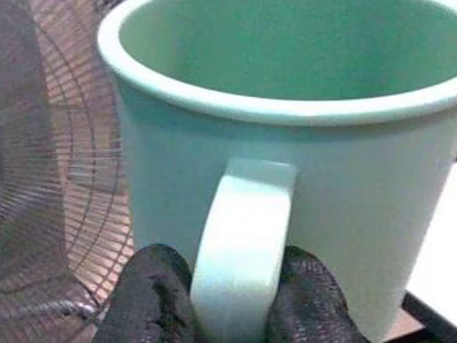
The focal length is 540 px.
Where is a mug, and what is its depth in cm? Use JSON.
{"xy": [293, 106], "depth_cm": 8.0}
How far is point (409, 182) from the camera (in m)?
0.097
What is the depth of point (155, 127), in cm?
9.7
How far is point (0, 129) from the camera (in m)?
0.409
